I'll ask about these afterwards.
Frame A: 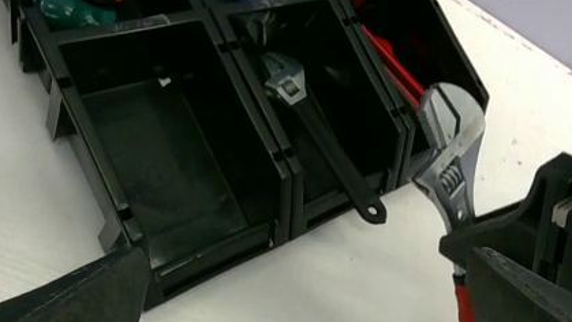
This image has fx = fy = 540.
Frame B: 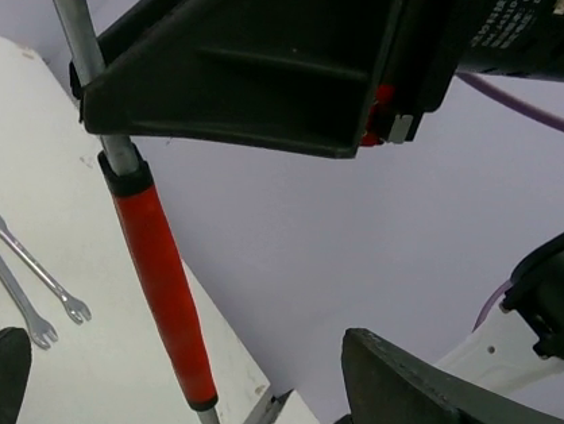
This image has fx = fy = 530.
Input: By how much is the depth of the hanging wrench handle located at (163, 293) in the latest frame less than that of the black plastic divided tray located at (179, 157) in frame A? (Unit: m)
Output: 0.243 m
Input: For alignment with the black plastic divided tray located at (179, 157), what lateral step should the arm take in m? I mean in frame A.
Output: 0.109 m left
